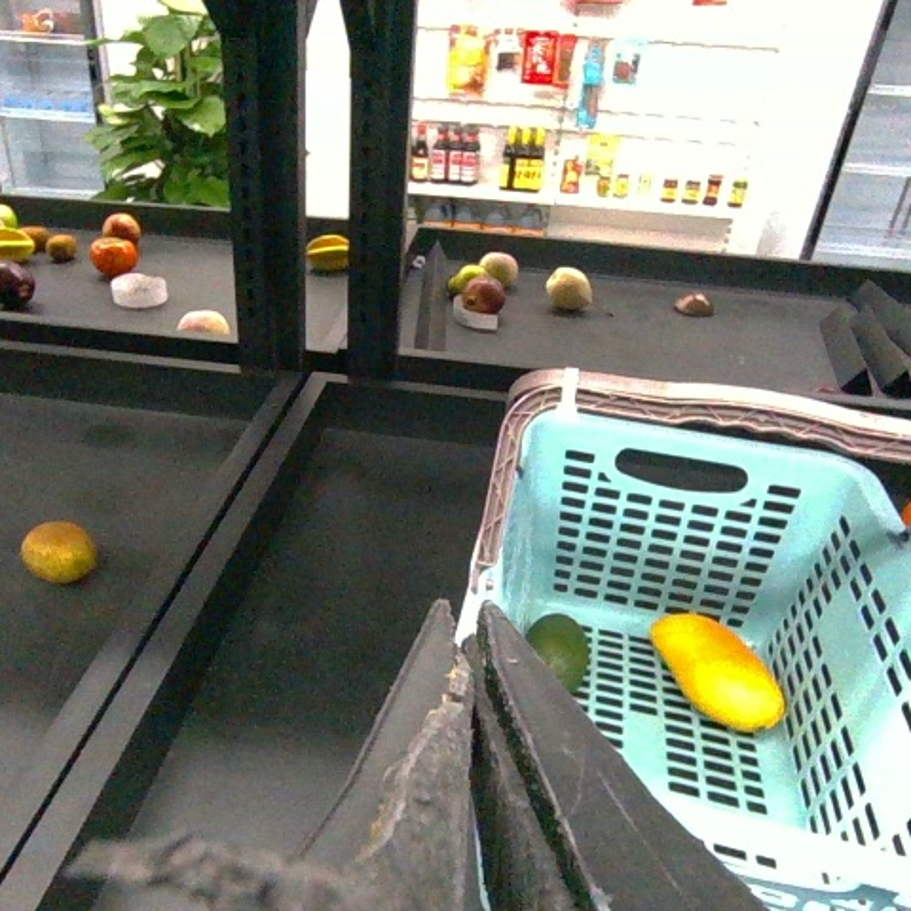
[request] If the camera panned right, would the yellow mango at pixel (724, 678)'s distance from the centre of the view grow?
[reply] no
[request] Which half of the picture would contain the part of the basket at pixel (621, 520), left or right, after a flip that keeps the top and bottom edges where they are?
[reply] left
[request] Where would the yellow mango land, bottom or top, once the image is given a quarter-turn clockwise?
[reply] bottom
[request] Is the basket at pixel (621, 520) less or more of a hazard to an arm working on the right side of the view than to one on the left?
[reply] more
